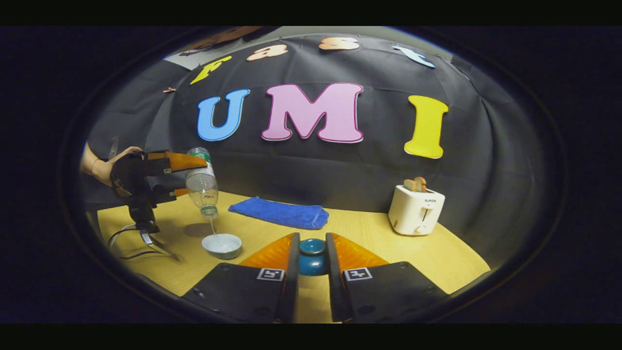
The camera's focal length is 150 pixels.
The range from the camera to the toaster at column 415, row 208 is 31.9 cm.
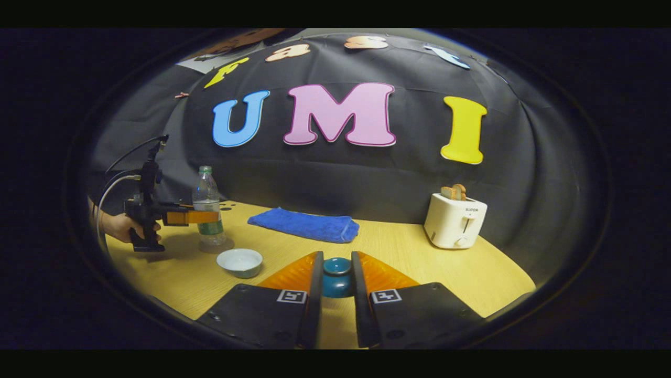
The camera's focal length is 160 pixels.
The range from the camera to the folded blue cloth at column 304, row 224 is 47.8 cm.
